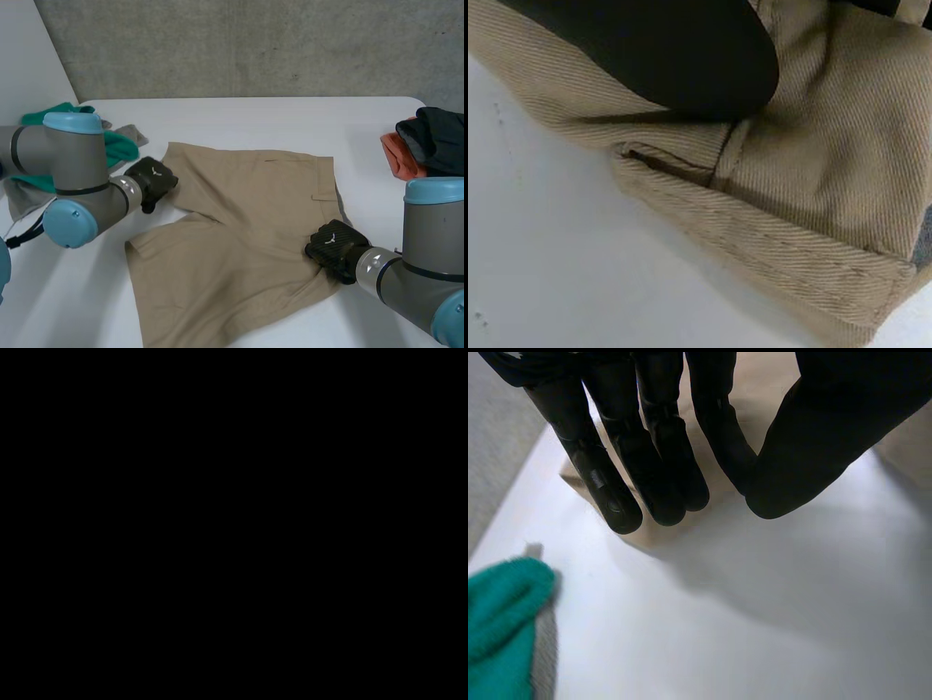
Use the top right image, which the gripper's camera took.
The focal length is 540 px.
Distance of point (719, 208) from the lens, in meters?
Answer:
It's roughly 0.105 m from the lens.
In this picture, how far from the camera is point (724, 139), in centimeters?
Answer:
Approximately 11.0 cm.
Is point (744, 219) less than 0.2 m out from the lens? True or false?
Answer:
True.
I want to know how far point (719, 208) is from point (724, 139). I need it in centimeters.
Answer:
Around 1.4 cm.
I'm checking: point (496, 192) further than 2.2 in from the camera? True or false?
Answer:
True.
